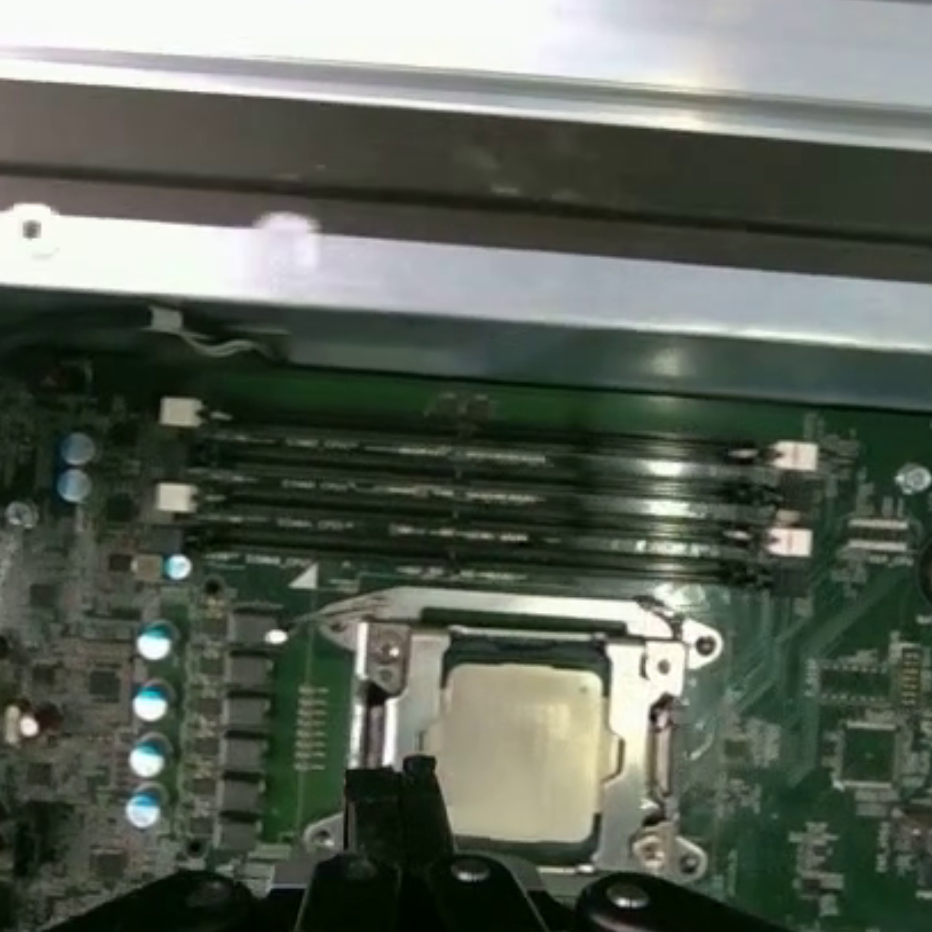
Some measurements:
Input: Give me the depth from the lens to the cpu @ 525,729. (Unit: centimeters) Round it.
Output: 22 cm
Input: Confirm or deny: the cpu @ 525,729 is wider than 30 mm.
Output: yep
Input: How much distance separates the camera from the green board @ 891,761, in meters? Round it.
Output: 0.23 m
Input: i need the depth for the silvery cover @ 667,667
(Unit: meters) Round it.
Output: 0.23 m
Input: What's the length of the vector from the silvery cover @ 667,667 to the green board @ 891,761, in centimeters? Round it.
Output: 7 cm
